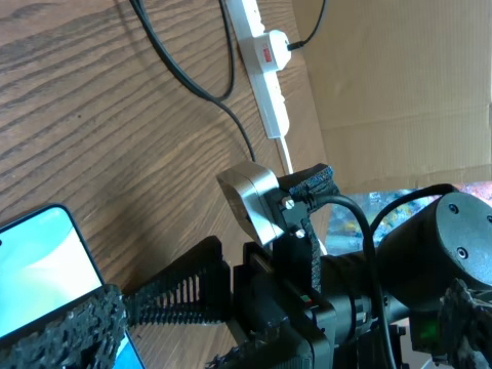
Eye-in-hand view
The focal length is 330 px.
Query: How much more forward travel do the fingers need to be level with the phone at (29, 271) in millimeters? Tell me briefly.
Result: 57 mm along the approach axis.
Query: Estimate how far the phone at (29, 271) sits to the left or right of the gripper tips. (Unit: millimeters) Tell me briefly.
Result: Looks like 128 mm left.
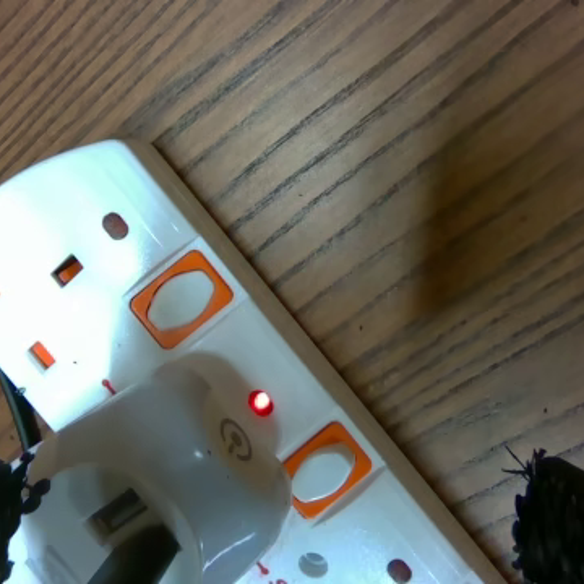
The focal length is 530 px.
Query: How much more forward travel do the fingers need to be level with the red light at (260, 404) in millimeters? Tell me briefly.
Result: 32 mm along the approach axis.
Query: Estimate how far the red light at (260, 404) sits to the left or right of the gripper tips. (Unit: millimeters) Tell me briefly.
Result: Looks like 4 mm left.
